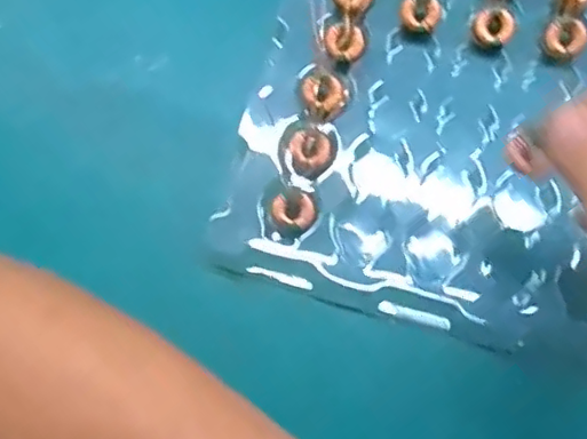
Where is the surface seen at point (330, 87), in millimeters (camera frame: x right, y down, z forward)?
(20, -69, 346)

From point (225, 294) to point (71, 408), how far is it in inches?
3.85

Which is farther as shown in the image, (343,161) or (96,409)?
(343,161)

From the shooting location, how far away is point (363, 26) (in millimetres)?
358

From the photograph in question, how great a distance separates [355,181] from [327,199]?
0.058 ft

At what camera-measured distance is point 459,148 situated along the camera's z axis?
1.127 feet

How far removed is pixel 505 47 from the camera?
34.7 centimetres

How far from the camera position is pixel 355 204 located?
0.34m

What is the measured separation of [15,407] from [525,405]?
0.23 m

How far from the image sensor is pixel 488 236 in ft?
1.08

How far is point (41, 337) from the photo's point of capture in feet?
0.91

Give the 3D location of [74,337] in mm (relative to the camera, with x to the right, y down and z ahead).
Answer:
(-89, 49, 281)

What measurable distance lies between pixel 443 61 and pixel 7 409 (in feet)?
0.87

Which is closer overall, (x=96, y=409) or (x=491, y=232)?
(x=96, y=409)

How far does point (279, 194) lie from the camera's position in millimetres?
334

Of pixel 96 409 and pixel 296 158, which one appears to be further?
pixel 296 158

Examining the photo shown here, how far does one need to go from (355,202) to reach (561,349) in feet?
0.40

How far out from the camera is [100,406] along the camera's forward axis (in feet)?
0.91

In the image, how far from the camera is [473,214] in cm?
33.5

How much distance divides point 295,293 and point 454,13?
17.1 centimetres

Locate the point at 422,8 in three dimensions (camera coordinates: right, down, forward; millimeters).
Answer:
(70, -113, 353)
